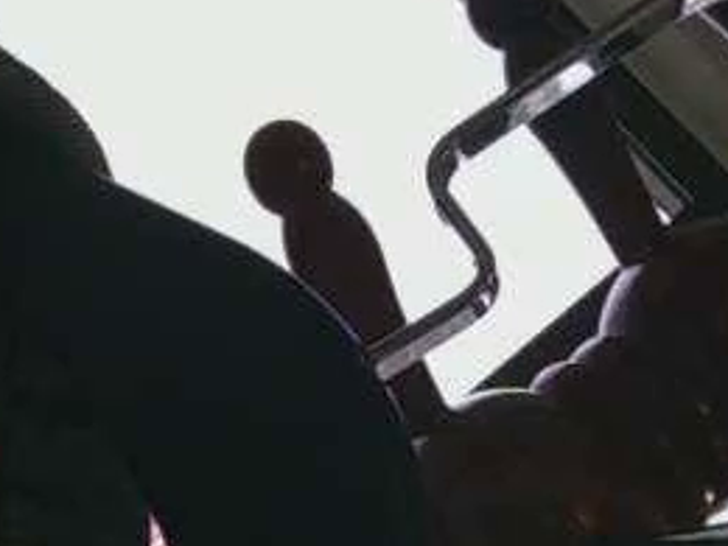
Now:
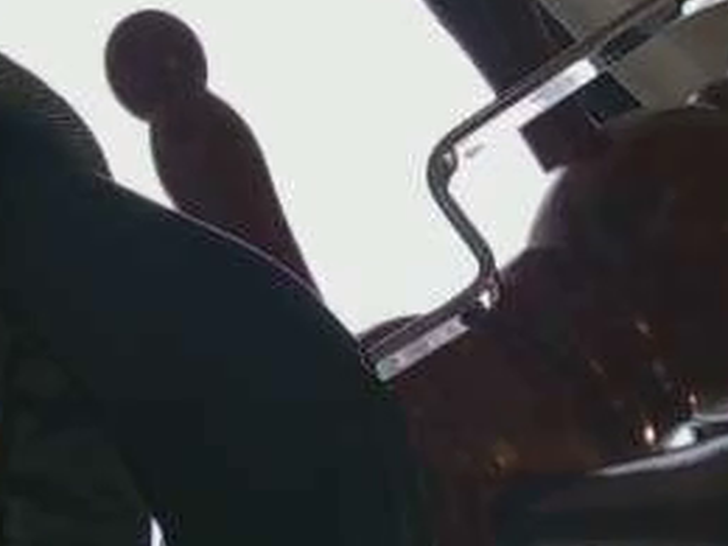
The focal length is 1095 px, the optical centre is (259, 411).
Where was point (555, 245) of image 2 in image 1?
[629, 336]
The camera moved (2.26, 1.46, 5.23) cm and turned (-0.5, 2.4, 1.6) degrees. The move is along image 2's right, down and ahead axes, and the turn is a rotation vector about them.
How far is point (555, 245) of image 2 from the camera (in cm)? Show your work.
Same point in image 1: (629, 336)
Lens distortion: small
Without the rotation = (629, 336) rotated by (0.5, -2.4, -1.6) degrees = (576, 318)
Parallax in y = 318 - 245 = 73 px
Pixels from centre = 318 - 411 = -93 px
Depth = (focal length * move down - pixels from centre * move ahead) / parallax = (1095 * 1.46 - (-93) * 5.23) / 73 = (1598.7 - (-486.39)) / 73 = 2085.09 / 73 = 28.6 cm
